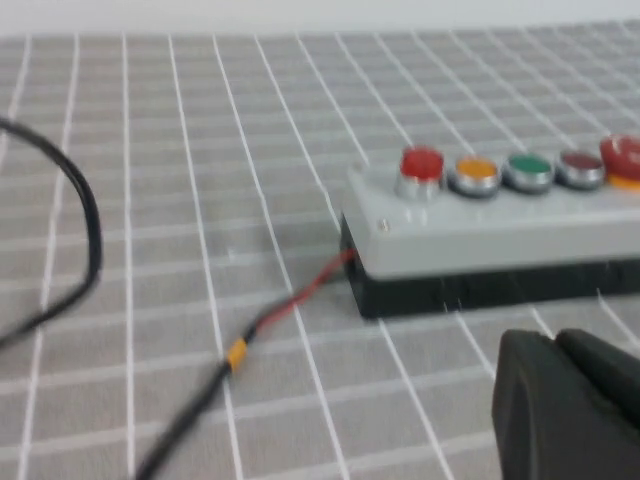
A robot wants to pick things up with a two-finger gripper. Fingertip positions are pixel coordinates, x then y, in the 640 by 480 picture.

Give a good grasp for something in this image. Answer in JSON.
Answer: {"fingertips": [[200, 367], [246, 386]]}

